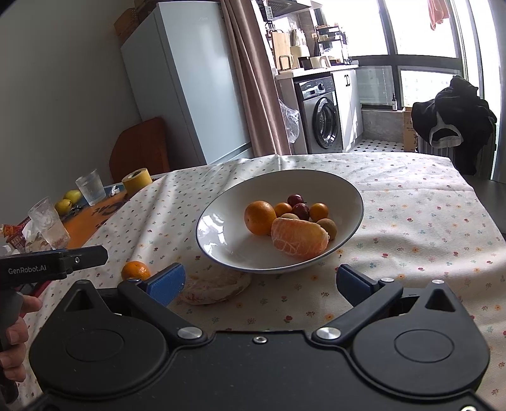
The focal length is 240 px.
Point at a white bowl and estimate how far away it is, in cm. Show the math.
Pixel: (224, 237)
Edges: (196, 238), (363, 205)
Size in pixels = sqrt((363 - 196)^2 + (238 - 205)^2) = 170 px
Actual size: about 19.6 cm
Depth = focal length * actual size / size in pixels = 240 * 19.6 / 170 = 27.7 cm
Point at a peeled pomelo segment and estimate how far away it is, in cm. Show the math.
Pixel: (301, 239)
Edges: (294, 256), (303, 220)
Size in pixels = sqrt((303 - 294)^2 + (256 - 220)^2) = 37 px
Actual size: about 3.8 cm
Depth = focal length * actual size / size in pixels = 240 * 3.8 / 37 = 24.6 cm
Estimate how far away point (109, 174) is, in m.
1.20
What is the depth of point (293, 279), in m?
0.23
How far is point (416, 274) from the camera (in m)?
0.19
